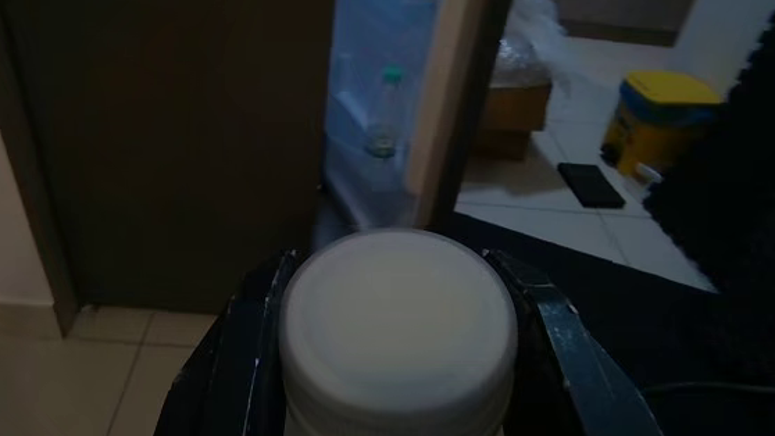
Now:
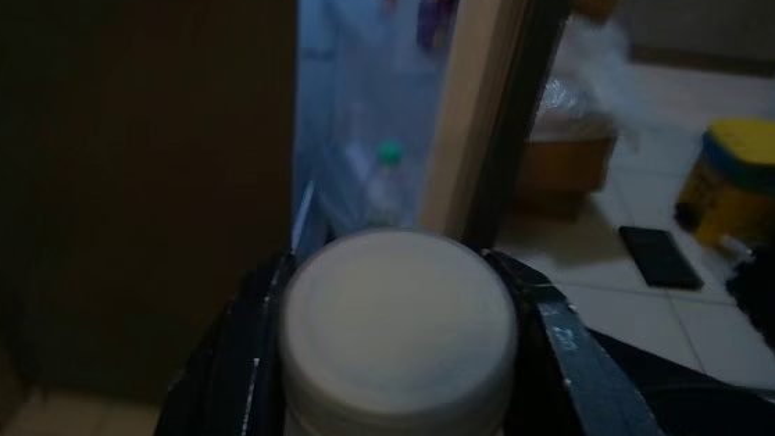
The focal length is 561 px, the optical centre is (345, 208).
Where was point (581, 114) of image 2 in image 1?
[525, 65]
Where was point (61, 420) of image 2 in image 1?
[118, 321]
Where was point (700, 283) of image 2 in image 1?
[623, 202]
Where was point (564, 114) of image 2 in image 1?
[512, 65]
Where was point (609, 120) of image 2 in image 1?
[546, 69]
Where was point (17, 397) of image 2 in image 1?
[78, 305]
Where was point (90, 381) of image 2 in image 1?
[143, 285]
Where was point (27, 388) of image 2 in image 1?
[84, 298]
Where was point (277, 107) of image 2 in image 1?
[315, 32]
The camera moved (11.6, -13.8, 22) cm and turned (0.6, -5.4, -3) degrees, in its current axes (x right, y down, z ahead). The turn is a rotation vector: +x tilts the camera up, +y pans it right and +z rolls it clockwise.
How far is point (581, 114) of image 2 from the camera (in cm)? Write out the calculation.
Match in image 1: (525, 65)
Lens distortion: small
Corrected for the turn = (525, 65) rotated by (-0.6, 5.4, 3) degrees = (592, 77)
Shift in y = 77 - 114 = -37 px
Pixels from centre = 77 - 208 = -131 px
Depth = (focal length · move down - pixels from centre · move ahead) / shift = (561 · (-13.8) - (-131) · 22) / (-37) = (-7741.8 - (-2882)) / (-37) = -4859.8 / (-37) = 131.3 cm
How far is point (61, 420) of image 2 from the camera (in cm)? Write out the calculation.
Match in image 1: (118, 321)
Lens distortion: small
Corrected for the turn = (118, 321) rotated by (-0.6, 5.4, 3) degrees = (172, 313)
Shift in x = 172 - 61 = 111 px
Pixels from centre = 172 - 345 = -173 px
Depth = (focal length · move right - pixels from centre · move ahead) / shift = (561 · 11.6 - (-173) · 22) / 111 = (6507.6 - (-3806)) / 111 = 10313.6 / 111 = 92.9 cm
